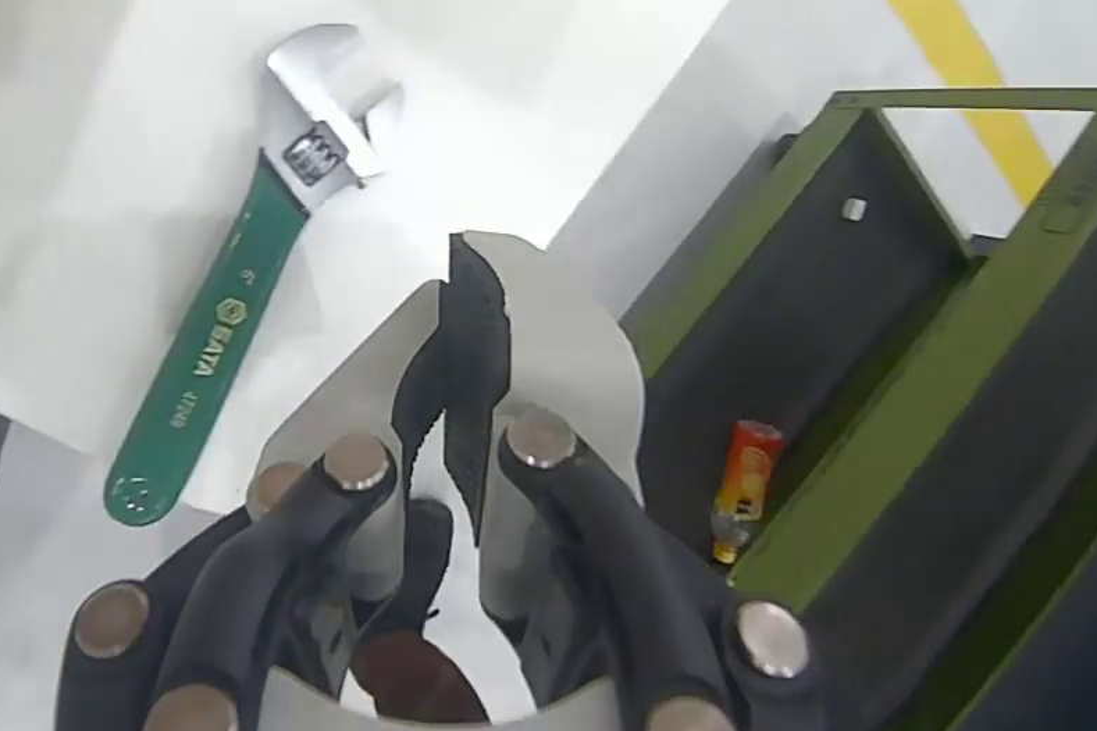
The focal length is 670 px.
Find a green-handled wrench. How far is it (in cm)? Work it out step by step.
Position in the image: (317, 150)
Endpoints: (176, 503), (356, 28)
Apparent size = sqrt((356 - 176)^2 + (503 - 28)^2) = 508 px
Real size ≈ 14.5 cm
Distance = focal length * real size / apparent size = 670 * 14.5 / 508 = 19.1 cm
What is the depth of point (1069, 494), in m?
0.662
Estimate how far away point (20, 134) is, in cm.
17.0
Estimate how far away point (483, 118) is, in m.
0.200
